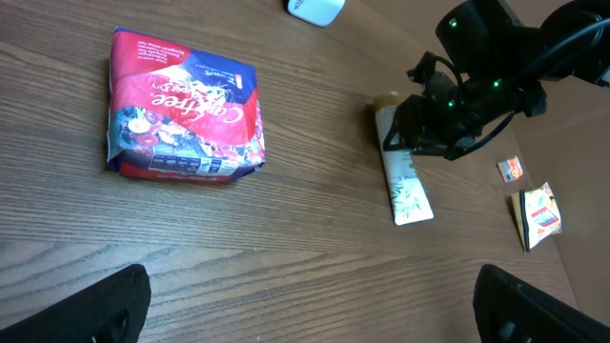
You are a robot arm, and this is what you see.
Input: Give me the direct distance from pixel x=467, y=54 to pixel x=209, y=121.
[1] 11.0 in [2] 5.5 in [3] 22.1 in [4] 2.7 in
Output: 1
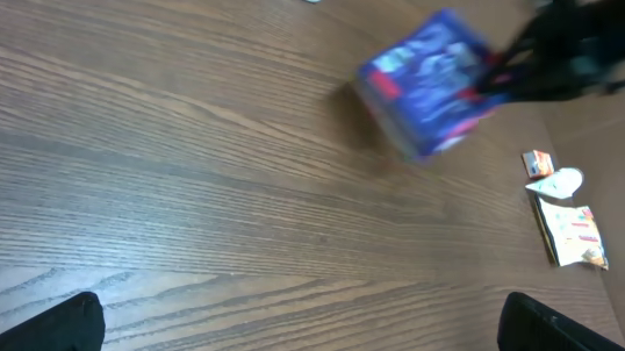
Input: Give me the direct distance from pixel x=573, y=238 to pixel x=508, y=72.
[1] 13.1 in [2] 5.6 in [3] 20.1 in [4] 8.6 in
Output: 3
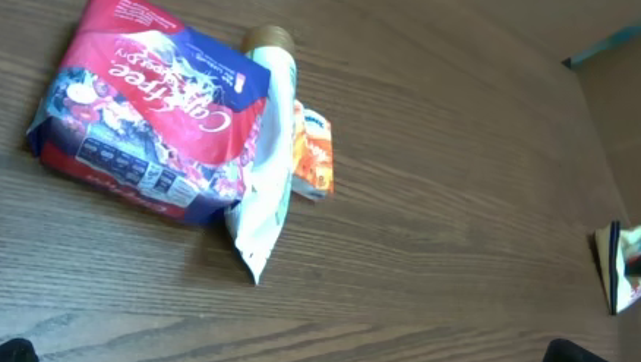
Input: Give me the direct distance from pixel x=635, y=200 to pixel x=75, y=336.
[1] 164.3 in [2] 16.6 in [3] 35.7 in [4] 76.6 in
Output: 3
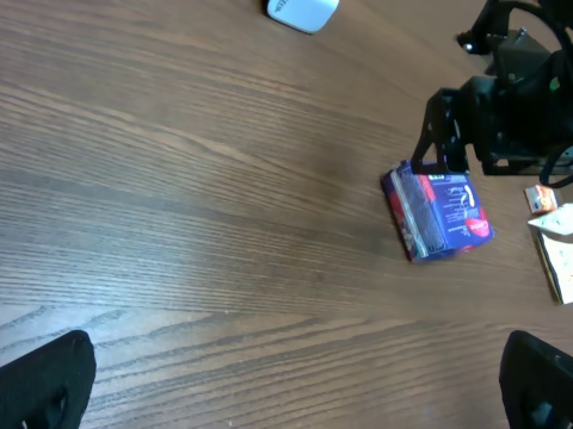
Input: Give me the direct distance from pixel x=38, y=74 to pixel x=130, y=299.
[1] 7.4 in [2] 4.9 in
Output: 1
